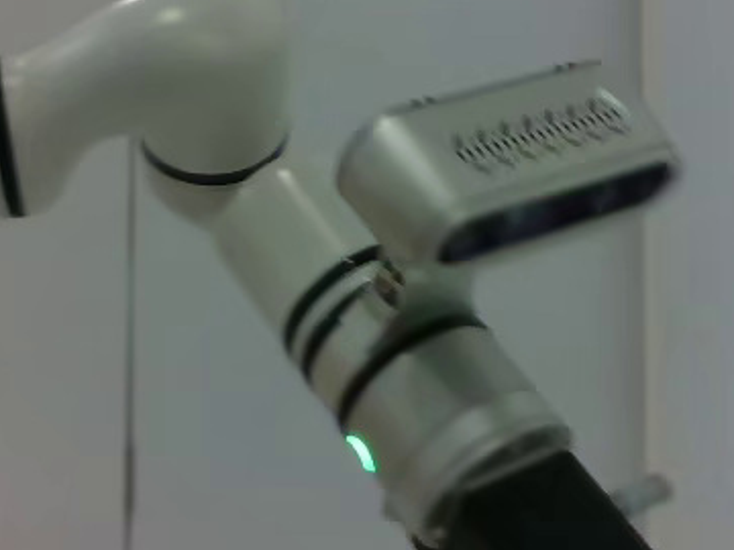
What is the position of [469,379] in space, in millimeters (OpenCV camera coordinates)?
(34, 35, 405)

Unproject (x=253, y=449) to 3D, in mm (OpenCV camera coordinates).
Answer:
(-77, 119, 836)

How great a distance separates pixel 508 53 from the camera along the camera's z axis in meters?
0.921

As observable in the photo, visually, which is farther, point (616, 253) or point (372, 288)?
point (616, 253)

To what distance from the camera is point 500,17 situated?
0.920 m

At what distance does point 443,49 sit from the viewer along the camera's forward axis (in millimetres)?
899

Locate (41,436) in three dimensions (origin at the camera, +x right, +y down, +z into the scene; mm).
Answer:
(-207, 103, 783)

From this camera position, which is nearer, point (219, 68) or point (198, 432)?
point (219, 68)

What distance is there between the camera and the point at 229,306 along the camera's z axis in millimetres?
829

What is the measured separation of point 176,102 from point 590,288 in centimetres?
56.6

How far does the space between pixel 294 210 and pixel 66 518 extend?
414 millimetres

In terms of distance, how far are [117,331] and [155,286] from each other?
0.039 metres

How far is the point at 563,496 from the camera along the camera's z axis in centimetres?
38.8

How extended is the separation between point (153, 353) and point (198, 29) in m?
0.417

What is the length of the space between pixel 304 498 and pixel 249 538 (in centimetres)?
4.7

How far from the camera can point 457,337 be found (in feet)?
1.367

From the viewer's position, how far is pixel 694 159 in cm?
93.6

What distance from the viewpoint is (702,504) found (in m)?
0.926

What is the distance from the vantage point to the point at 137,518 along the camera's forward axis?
804 mm

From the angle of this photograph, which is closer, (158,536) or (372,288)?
(372,288)

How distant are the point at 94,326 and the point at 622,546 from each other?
493mm
